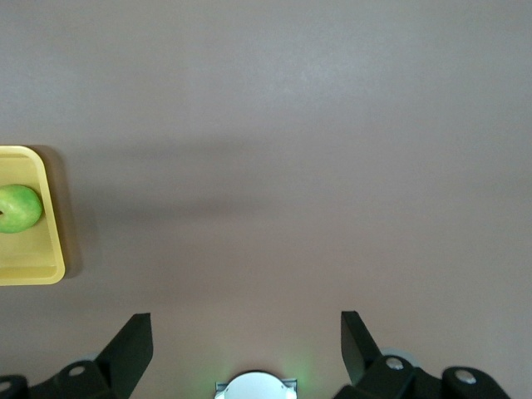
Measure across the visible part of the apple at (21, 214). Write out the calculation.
Physical span ≈ 7.8 cm
Endpoints: (21, 185), (21, 231)
Apparent span = 231 - 185 = 46 px
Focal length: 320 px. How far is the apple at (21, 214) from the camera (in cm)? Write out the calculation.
Depth = focal length * physical span / apparent span = 320 * 7.8 / 46 = 54.3 cm
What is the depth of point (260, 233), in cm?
62.5
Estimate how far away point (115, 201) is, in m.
0.598
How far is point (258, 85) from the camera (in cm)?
54.7
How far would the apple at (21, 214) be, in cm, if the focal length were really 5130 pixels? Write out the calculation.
Depth = focal length * physical span / apparent span = 5130 * 7.8 / 46 = 869.9 cm
